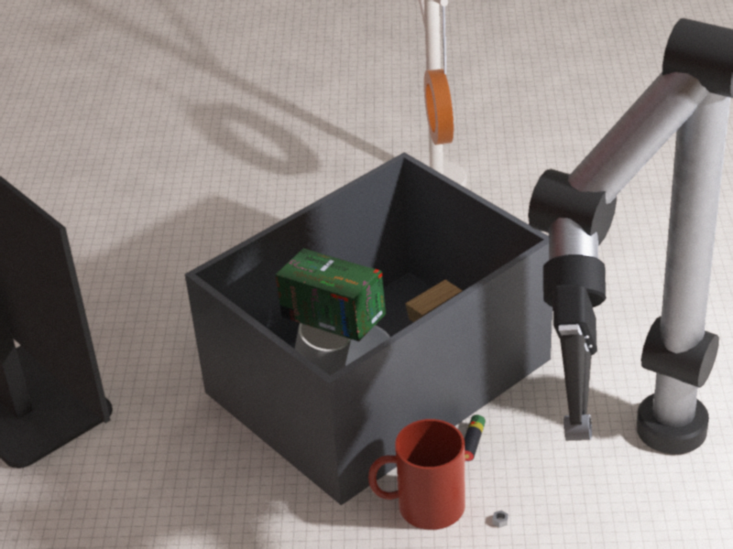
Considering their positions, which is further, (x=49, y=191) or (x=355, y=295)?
(x=49, y=191)

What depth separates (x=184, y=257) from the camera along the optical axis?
7.673 feet

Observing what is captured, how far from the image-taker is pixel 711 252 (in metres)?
1.76

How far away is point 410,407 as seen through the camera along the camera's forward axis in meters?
1.92

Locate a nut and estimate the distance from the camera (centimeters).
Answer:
(500, 522), 186.1 centimeters

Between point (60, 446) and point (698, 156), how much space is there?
37.57 inches

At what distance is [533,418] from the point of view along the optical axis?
6.611ft

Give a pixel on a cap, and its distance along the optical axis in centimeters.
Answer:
(578,429), 157.7 centimeters

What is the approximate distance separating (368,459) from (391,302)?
0.37 m

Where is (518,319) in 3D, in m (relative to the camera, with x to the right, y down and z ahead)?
(0.207, 0.062, 1.996)

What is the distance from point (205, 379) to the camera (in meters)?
2.07

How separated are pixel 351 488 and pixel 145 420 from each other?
0.34 metres

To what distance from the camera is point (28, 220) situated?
1.72m

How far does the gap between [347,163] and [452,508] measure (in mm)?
837

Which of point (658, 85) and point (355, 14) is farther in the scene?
point (355, 14)

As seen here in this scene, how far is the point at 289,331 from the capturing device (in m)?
2.14

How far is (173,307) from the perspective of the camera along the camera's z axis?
2243mm

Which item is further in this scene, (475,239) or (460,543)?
(475,239)

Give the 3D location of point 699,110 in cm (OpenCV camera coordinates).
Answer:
(36.9, -18.2, 161.6)
